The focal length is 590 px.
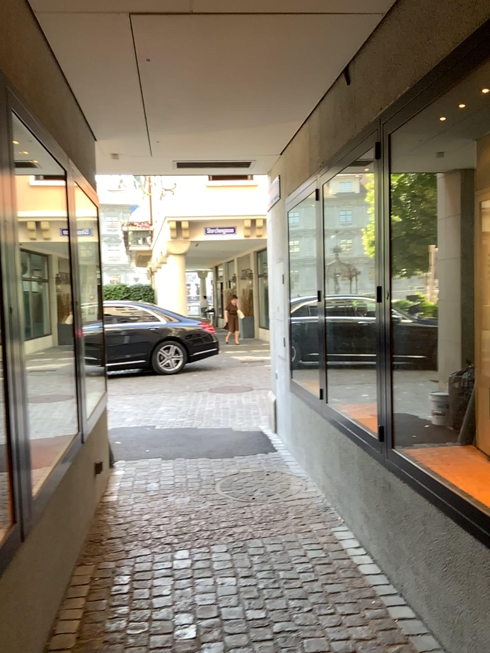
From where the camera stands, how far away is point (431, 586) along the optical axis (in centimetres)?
235

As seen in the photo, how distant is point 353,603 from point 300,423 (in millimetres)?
1908

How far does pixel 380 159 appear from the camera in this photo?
291 centimetres

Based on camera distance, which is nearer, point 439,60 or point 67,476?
point 439,60

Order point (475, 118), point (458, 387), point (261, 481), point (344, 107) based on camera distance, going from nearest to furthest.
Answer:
point (475, 118)
point (458, 387)
point (344, 107)
point (261, 481)

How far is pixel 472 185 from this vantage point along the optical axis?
2.77m

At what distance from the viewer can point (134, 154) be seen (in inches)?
197

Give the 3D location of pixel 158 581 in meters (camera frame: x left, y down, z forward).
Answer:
(0.42, 1.25, 2.88)

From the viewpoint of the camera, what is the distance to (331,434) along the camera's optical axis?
3.76 metres

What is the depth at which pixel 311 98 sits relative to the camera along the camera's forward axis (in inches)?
143

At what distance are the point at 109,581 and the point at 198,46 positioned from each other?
8.63ft

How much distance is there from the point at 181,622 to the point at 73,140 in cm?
260

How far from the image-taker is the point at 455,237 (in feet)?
9.14

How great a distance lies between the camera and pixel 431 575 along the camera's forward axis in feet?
7.67

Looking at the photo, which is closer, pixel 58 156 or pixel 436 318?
pixel 436 318

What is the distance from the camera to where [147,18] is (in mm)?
2574

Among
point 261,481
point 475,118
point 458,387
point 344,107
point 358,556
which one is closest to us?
point 475,118

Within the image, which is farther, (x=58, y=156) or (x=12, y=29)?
(x=58, y=156)

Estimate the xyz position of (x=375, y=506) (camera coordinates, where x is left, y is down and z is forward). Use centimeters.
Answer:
(-66, 91, 300)

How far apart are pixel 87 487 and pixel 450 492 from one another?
213cm

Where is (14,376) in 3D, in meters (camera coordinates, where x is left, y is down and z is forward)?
(0.80, 0.17, 2.04)

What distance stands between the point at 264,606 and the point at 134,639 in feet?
1.91

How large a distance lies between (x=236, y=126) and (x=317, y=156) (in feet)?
2.33
